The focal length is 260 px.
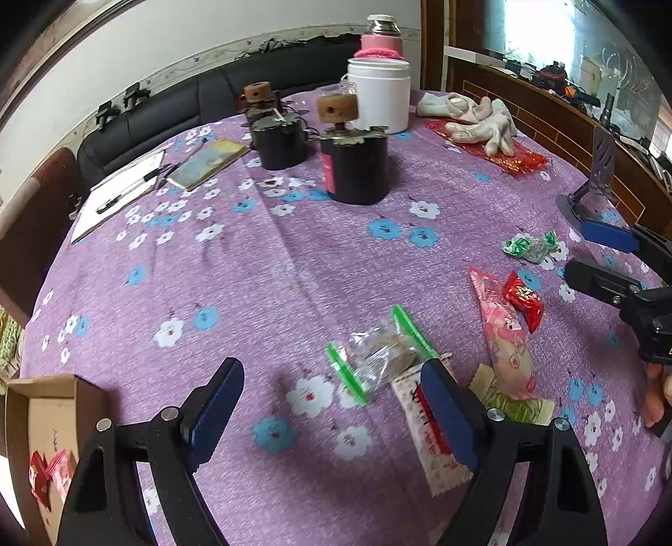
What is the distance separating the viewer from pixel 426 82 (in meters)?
1.060

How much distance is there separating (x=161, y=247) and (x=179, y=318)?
0.095 meters

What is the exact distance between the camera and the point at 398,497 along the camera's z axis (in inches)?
3.81

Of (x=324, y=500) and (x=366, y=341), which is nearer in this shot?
(x=324, y=500)

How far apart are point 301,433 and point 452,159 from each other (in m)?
0.294

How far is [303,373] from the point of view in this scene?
14.0cm

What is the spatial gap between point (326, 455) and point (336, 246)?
5.45 inches

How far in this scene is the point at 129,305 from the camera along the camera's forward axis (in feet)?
0.569

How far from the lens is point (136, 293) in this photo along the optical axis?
0.591 feet

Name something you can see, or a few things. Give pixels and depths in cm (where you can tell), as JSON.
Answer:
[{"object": "counter", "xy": [273, 261], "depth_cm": 18.3}, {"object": "cardboard box", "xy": [40, 403]}, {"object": "long pink packet", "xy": [502, 336], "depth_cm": 11.9}, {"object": "white tub", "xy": [380, 95], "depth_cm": 24.9}]

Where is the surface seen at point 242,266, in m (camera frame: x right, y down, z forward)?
(-0.067, -0.018, 0.183)

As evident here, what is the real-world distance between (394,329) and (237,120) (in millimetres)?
453

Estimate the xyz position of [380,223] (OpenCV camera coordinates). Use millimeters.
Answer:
(38, -52, 197)

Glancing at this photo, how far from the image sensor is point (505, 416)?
0.211 ft

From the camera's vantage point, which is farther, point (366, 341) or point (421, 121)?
point (421, 121)

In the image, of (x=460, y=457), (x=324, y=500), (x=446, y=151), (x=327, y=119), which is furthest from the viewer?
(x=446, y=151)

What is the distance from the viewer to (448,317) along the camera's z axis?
152 millimetres

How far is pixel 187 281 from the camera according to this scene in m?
0.181
